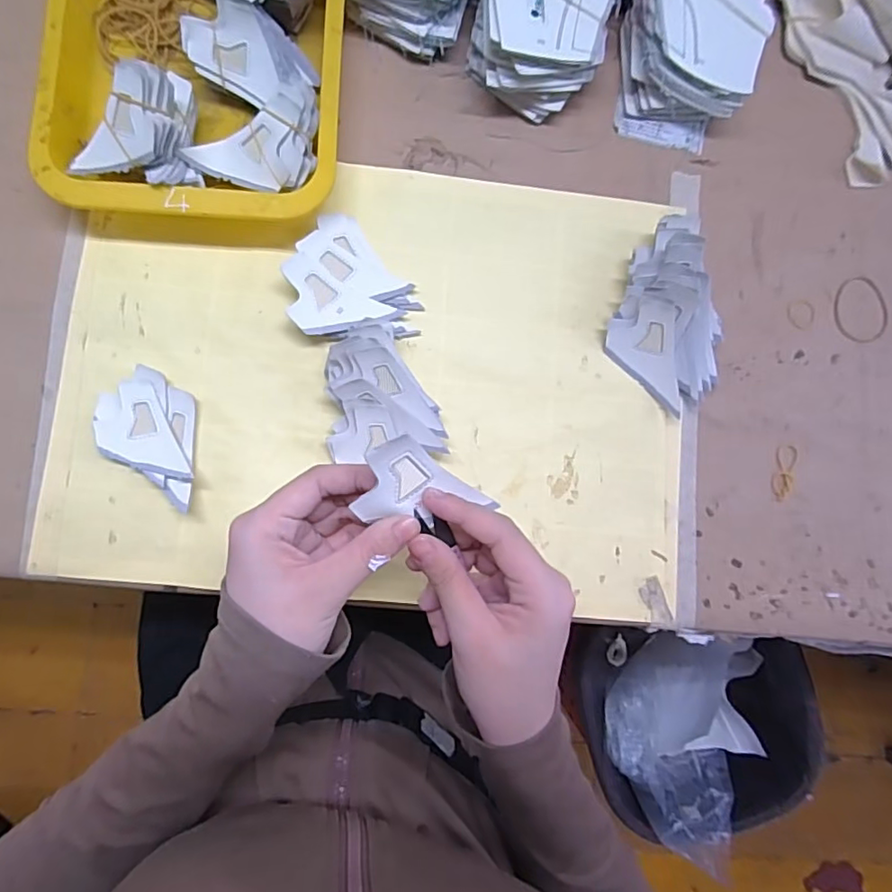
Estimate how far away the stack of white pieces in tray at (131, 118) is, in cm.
37.5
